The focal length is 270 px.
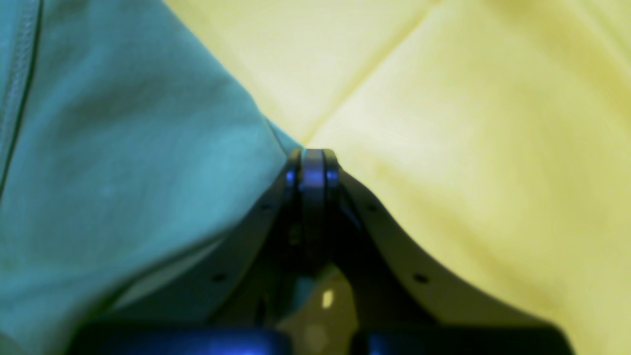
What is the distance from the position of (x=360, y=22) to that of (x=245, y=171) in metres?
0.096

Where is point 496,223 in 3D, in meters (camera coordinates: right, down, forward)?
(0.090, 0.023, 0.135)

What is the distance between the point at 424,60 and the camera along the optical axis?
0.456ft

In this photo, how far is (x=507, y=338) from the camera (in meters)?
0.036

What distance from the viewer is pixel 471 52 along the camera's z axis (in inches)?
5.51

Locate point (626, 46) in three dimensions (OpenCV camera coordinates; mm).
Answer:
(168, -71, 142)

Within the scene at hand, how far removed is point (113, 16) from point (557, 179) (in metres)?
0.230

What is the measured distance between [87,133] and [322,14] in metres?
0.125

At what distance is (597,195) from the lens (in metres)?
0.138

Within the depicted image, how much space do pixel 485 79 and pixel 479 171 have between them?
0.048 meters

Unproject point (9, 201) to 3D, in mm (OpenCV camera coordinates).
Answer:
(-134, 10, 115)

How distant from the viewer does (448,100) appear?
13.8cm

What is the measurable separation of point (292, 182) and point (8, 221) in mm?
128

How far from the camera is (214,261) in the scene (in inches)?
2.47

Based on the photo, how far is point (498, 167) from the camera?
0.137 meters

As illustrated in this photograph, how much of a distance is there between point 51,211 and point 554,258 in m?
0.238

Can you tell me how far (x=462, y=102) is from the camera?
0.138m

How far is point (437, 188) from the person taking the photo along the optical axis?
135 millimetres
